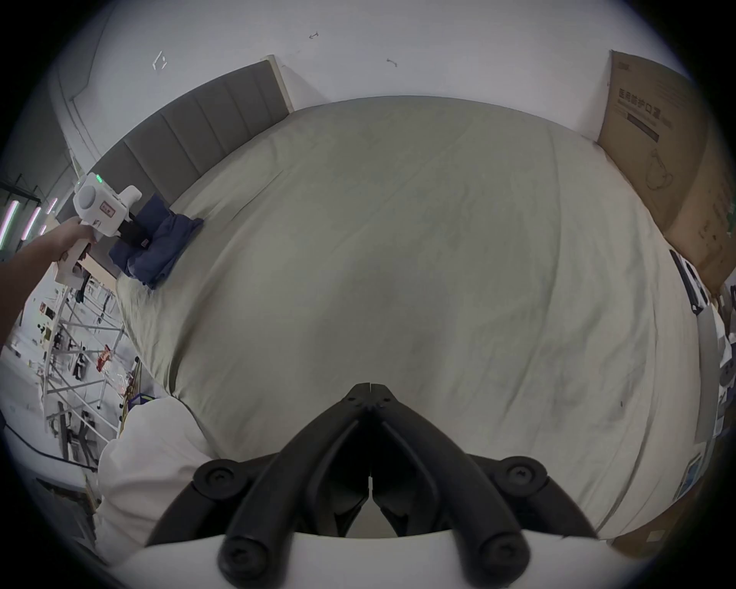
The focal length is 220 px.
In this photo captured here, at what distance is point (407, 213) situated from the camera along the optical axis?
0.250 m

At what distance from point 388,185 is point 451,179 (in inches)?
3.73

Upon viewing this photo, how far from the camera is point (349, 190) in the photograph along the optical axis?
0.295 m

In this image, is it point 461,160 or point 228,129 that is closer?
point 461,160

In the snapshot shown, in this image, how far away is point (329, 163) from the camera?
35.9cm

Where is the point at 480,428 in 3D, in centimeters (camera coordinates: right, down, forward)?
(8.5, 10.0, 13.0)

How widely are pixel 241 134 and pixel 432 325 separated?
1.066m

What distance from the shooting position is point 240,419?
0.545 feet

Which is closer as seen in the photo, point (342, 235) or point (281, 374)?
point (281, 374)

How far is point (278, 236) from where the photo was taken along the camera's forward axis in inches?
10.69

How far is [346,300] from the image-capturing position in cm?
20.5

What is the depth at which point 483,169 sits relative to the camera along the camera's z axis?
28.2cm

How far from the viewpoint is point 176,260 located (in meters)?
0.317

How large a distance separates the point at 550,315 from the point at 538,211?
160 millimetres

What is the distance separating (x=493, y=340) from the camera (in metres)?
0.160

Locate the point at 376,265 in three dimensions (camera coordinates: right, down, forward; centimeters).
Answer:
(0.9, -3.0, 21.9)

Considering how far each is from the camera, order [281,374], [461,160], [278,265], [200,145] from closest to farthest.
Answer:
1. [281,374]
2. [278,265]
3. [461,160]
4. [200,145]

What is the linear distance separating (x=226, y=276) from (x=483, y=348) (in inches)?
12.25

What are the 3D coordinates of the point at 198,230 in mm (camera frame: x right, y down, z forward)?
(-345, -131, 346)

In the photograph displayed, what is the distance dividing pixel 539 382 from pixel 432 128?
0.530 meters

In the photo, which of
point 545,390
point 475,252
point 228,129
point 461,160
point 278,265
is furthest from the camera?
point 228,129

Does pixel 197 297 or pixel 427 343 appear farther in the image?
pixel 197 297

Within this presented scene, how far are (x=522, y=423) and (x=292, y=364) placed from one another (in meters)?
0.203
